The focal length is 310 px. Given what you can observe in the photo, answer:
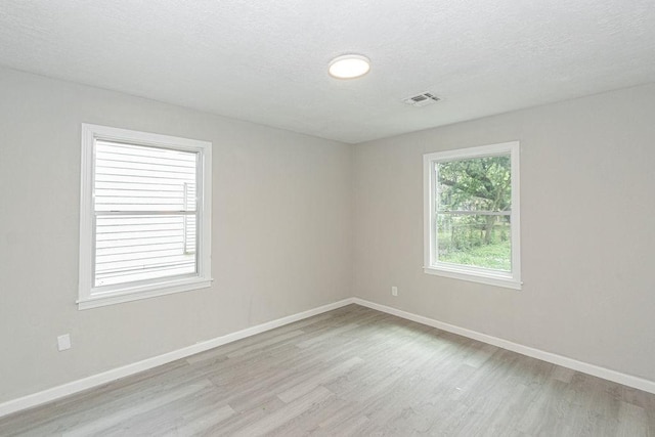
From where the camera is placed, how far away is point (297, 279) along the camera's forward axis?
13.8 feet

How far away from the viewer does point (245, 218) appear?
11.9 feet

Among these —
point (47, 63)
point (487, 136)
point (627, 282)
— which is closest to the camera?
point (47, 63)

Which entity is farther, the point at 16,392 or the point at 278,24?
the point at 16,392

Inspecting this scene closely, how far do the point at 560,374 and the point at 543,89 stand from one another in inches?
99.9

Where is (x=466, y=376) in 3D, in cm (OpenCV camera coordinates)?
(125, 142, 277)

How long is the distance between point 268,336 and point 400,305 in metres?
1.86

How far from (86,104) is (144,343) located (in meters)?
2.18

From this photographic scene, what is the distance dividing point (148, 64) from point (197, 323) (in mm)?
2454

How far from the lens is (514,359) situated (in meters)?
3.06

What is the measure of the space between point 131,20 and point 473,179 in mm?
3519

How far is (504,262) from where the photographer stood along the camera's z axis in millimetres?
3424

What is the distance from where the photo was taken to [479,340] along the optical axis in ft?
11.5

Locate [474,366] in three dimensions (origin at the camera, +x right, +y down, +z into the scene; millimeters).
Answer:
(1400, 1414, 2936)

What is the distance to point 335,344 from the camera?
343 cm

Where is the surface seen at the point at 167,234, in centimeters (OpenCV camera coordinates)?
(-165, 17, 317)

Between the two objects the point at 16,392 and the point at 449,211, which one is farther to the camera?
the point at 449,211

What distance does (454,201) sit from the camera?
3.87 m

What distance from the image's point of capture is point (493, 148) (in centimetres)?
339

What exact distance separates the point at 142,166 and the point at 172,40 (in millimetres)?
1482

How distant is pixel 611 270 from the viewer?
269 cm

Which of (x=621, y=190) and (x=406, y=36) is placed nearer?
(x=406, y=36)

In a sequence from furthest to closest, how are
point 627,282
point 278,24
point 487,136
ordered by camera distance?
point 487,136, point 627,282, point 278,24
